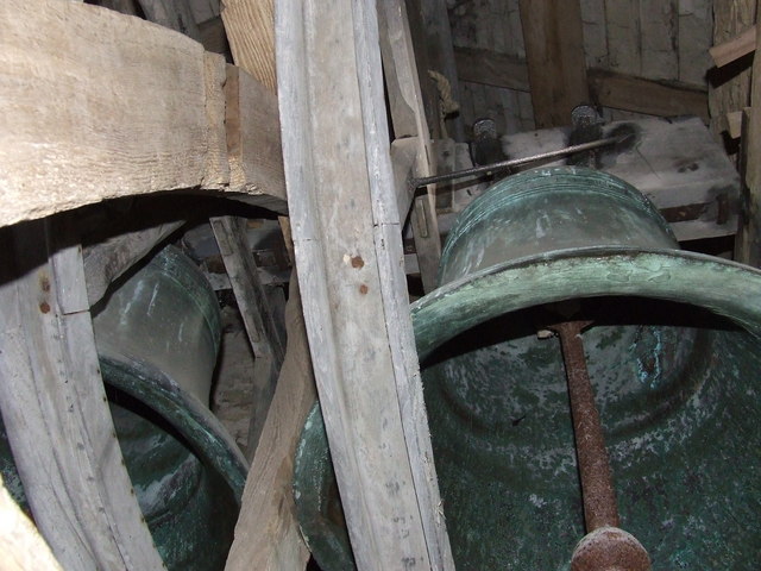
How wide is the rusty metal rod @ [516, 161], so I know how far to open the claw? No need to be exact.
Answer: 2 cm wide.
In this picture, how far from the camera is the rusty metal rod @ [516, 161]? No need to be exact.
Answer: That's 339 cm.
